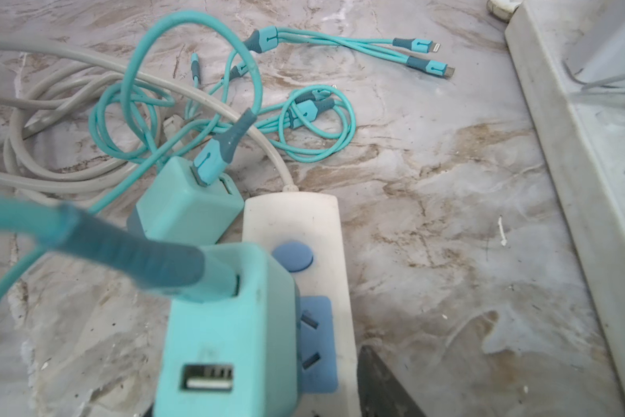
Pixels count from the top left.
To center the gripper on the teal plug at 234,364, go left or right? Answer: left
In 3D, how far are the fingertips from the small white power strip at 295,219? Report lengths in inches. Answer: approx. 2.4 in
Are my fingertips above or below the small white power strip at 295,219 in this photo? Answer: below
